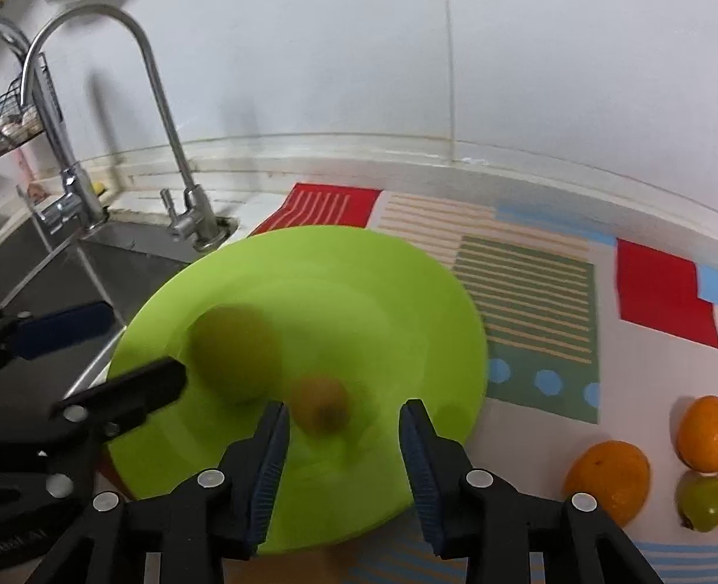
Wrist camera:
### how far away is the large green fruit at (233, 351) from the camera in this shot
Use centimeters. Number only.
15.7

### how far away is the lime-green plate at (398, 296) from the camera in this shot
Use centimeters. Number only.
21.7

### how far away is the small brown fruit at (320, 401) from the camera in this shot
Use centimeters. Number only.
15.4

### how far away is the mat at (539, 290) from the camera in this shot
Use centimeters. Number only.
22.3

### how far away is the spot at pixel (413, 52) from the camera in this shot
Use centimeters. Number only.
24.0

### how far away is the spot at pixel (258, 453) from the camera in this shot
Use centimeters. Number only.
8.5

